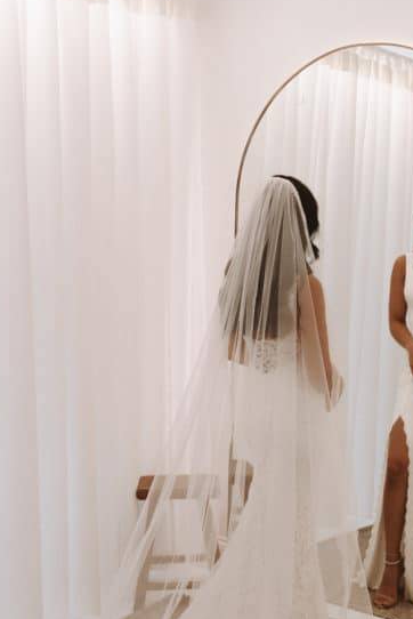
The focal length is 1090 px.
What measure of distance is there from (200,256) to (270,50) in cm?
88

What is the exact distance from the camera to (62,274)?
12.4 feet

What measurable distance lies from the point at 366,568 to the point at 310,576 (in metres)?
0.90

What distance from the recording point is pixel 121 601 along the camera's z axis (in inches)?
114

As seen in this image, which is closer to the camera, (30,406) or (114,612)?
(114,612)

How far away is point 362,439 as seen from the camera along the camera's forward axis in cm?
382

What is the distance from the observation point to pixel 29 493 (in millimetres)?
3682

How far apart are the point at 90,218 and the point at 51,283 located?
0.28 meters

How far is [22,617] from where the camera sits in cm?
367

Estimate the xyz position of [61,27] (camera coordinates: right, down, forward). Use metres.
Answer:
(-0.50, -0.97, 3.76)

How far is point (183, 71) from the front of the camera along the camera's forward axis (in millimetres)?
4324

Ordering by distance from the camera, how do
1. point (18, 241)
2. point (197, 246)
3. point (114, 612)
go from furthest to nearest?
point (197, 246)
point (18, 241)
point (114, 612)

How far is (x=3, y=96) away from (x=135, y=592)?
1.62 metres

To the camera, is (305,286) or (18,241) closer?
(305,286)

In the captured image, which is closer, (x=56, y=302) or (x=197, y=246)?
(x=56, y=302)

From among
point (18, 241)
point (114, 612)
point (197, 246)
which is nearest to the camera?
point (114, 612)

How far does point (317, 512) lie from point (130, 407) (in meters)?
1.27

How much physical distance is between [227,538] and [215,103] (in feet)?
6.75

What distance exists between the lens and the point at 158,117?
4.16 metres

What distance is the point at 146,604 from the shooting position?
2.99m

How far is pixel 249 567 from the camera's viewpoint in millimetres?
2880

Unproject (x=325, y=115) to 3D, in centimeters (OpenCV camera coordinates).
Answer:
(43, -70, 394)

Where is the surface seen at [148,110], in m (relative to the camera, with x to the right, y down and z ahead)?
(-0.22, -0.76, 4.15)
